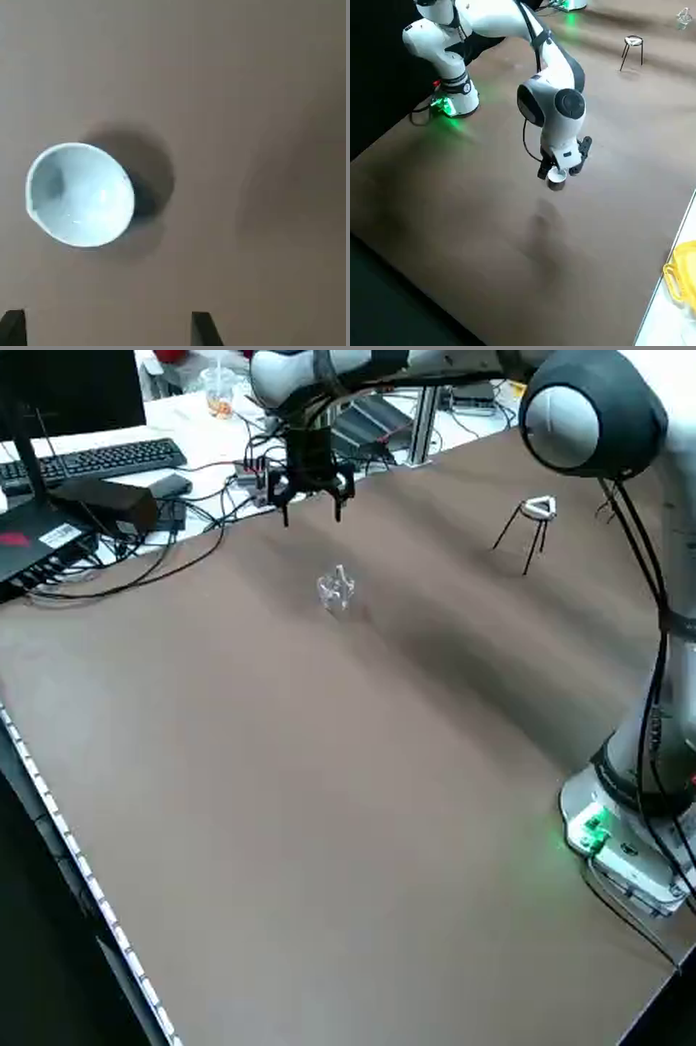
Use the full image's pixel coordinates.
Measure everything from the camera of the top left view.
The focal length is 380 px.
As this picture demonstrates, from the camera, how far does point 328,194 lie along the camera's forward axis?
0.761 feet

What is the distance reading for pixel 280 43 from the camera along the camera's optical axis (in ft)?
0.68

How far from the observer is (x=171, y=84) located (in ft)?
0.71

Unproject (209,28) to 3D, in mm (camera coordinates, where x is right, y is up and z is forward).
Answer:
(19, 77, 207)

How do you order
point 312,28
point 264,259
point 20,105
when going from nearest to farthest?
1. point 312,28
2. point 20,105
3. point 264,259

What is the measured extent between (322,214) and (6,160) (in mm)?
202

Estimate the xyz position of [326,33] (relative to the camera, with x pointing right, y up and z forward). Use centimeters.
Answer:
(7.8, 7.1, 20.5)

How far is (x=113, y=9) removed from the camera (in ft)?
0.68

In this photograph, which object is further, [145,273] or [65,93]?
[145,273]

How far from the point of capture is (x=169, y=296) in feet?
0.86

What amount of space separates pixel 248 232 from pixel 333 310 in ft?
0.27

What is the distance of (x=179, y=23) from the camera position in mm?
207

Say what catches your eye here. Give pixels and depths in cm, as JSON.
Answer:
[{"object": "cup", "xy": [81, 196], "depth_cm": 23.6}]

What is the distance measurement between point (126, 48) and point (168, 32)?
0.02 m

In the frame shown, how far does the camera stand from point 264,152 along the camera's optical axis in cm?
22.6

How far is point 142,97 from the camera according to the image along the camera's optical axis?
0.722ft

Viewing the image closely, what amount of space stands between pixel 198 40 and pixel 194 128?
0.05 m
